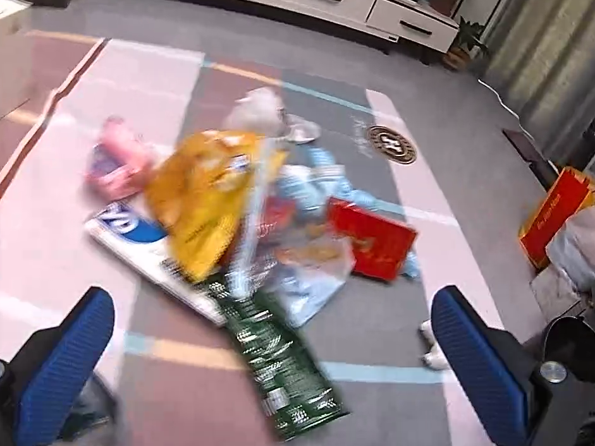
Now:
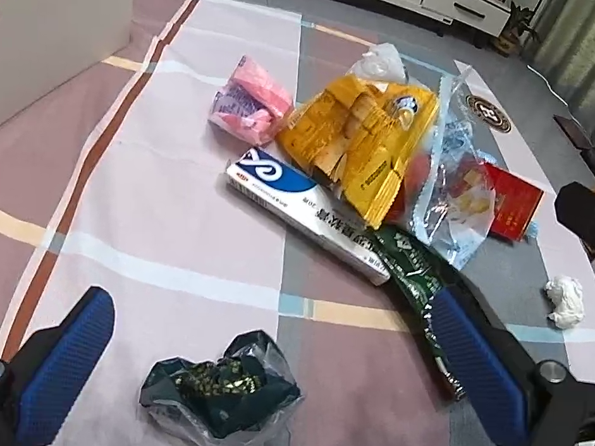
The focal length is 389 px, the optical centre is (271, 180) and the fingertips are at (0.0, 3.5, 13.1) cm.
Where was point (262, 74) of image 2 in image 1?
[124, 133]
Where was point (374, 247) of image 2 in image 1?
[213, 294]
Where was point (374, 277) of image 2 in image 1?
[213, 320]
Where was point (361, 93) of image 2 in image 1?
[199, 152]
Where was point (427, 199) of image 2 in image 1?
[250, 255]
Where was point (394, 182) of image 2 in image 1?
[222, 237]
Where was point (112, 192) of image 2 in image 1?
out of view
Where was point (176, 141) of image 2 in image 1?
[55, 194]
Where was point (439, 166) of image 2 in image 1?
[259, 223]
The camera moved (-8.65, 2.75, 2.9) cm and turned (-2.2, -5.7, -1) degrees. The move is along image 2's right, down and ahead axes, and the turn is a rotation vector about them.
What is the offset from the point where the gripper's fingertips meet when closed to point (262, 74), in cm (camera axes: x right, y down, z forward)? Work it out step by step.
In image 1: (124, 133)
Lens distortion: too large to triangulate
Estimated depth: about 28.7 cm
Right of the camera: about -0.6 cm
Down from the camera: about -8.0 cm
Offset = (right, down, depth) - fingertips = (-0.6, -8.0, 28.7) - (0.0, 3.5, 13.1) = (-0.6, -11.5, 15.6) cm
Is that point where the fingertips would close? no
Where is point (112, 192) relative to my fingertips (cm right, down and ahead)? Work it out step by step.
In image 1: out of view, so can't triangulate
Estimated depth: about 25.1 cm
Right of the camera: about -10.8 cm
Down from the camera: about 0.8 cm
Offset = (right, down, depth) - fingertips = (-10.8, 0.8, 25.1) - (0.0, 3.5, 13.1) = (-10.8, -2.7, 12.0) cm
Is that point where the fingertips would close? no
